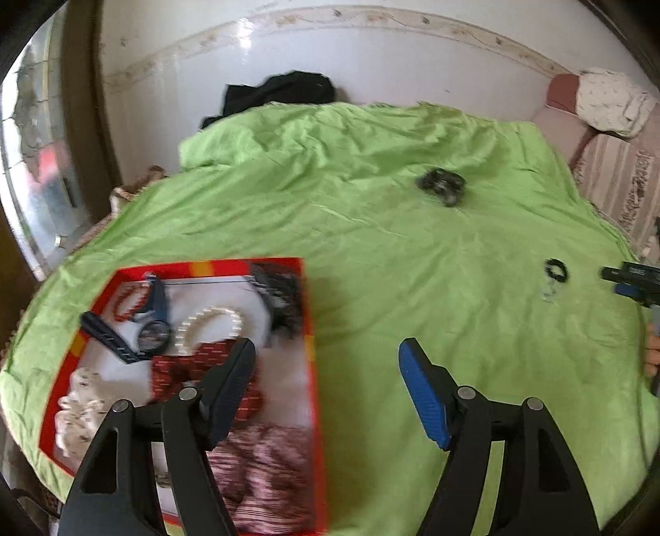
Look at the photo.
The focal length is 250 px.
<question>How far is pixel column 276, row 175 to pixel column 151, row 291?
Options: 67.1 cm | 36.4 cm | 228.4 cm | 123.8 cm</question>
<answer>36.4 cm</answer>
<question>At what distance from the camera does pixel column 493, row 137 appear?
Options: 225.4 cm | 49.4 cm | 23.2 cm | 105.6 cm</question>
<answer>49.4 cm</answer>
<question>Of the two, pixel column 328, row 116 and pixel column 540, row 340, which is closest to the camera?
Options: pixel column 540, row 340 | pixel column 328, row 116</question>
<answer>pixel column 540, row 340</answer>
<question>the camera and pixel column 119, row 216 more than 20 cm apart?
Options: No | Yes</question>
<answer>Yes</answer>
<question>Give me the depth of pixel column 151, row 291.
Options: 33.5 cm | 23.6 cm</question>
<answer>23.6 cm</answer>
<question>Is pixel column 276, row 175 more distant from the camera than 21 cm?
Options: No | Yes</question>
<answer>Yes</answer>
